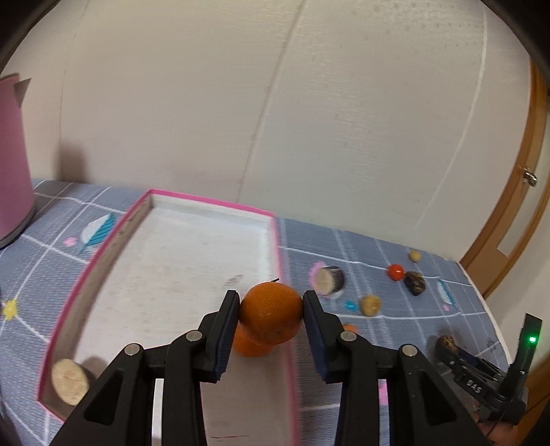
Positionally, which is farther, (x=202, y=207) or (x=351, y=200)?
(x=351, y=200)

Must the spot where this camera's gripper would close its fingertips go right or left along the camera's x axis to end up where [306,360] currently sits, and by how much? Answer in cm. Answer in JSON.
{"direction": "right", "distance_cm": 3.3}

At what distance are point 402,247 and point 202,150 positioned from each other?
45.1 centimetres

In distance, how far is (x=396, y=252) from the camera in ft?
1.272

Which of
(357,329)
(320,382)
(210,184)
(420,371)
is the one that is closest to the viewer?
(420,371)

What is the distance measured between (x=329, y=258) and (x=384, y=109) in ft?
0.847

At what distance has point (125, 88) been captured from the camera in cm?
20.0

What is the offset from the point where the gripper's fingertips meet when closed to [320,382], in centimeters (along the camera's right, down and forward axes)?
(4.5, 9.5, 2.5)

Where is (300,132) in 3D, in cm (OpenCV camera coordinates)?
(4.4, -15.7, 28.0)

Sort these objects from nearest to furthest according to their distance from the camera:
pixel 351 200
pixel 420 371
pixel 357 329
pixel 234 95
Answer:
1. pixel 420 371
2. pixel 357 329
3. pixel 234 95
4. pixel 351 200

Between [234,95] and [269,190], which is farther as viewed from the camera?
[269,190]

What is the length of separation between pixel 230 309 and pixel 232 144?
0.260m

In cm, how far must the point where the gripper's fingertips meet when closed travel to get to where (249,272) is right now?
11.0

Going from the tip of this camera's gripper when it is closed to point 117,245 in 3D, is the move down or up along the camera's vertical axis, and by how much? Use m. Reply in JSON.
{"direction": "up", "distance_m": 0.027}

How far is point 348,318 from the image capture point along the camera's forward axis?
0.734 ft

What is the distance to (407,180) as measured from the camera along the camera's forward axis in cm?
33.5

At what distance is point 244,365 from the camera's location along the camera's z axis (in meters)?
0.153

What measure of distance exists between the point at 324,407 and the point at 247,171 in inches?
12.56

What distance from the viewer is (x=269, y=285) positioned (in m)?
0.118

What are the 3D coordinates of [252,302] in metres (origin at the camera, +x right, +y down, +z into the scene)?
(-0.010, 0.034, 0.110)

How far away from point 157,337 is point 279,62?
0.347 m

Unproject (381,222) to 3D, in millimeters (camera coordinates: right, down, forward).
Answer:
(228, -35, 392)

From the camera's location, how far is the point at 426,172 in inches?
12.71

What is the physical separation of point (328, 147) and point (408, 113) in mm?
165

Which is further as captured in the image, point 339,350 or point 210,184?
point 210,184

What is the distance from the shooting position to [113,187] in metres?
0.293

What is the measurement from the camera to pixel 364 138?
0.286 m
